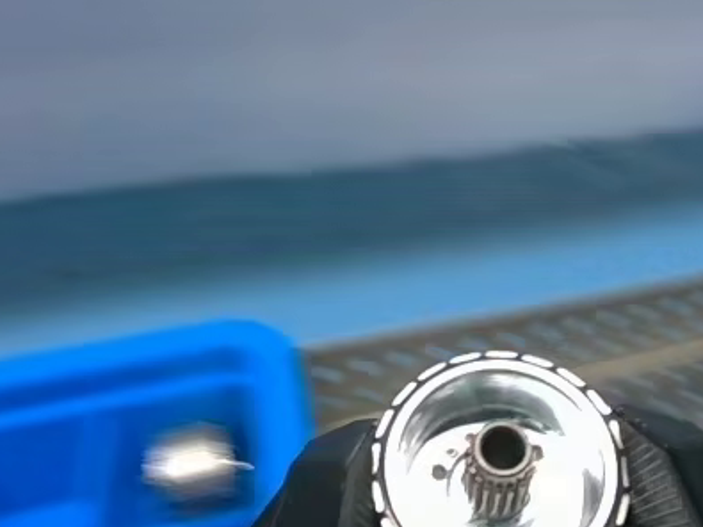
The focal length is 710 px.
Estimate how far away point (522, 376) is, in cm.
10.2
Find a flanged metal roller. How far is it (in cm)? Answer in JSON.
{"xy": [502, 497], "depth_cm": 9.3}
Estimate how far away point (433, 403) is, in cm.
10.2
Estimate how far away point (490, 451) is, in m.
0.10
